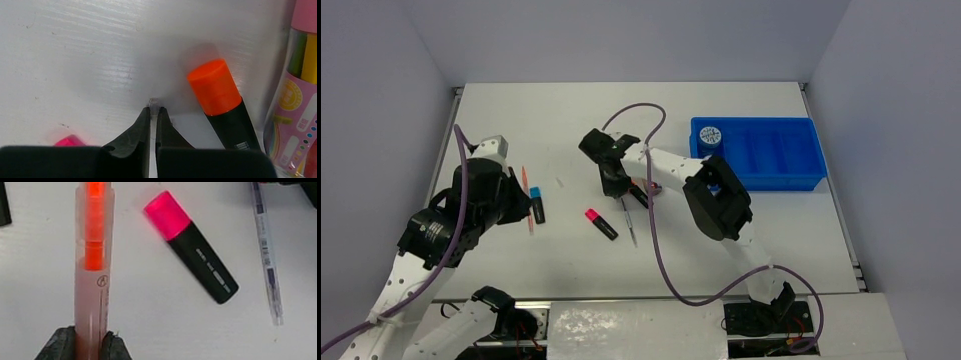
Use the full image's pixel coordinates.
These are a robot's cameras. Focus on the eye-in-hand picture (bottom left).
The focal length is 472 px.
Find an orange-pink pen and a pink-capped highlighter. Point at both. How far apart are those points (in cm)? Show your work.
Orange-pink pen: pixel (91, 226), depth ≈ 12.2 cm
Pink-capped highlighter: pixel (189, 245), depth ≈ 37.9 cm
Gap across the image ≈ 7.2 cm
Depth gap = 37.9 - 12.2 = 25.7 cm
Straight-line distance = √(gap across the image² + depth gap²) = √(7.2² + 25.7²) = 26.7 cm
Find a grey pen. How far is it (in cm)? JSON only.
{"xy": [267, 248], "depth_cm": 40.9}
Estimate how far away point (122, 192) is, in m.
0.377
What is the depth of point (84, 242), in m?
0.124
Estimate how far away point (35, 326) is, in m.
0.365
